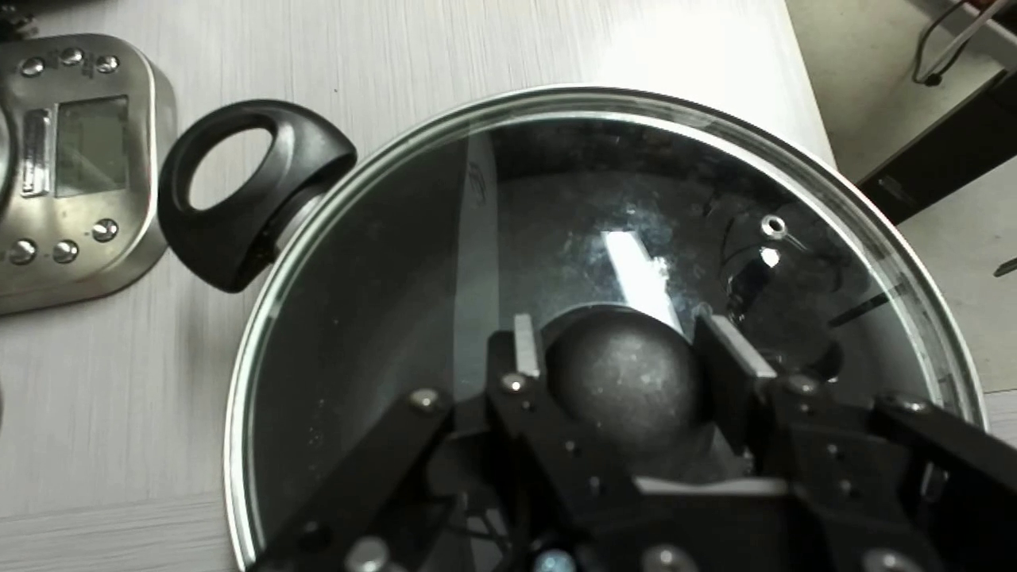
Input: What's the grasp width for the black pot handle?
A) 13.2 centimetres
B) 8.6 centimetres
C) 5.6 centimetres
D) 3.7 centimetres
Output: C) 5.6 centimetres
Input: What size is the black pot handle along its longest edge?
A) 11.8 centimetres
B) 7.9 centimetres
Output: B) 7.9 centimetres
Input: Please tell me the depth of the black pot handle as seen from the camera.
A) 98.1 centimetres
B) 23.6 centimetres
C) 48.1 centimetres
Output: B) 23.6 centimetres
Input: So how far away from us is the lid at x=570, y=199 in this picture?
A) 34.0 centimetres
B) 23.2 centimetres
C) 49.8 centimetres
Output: B) 23.2 centimetres
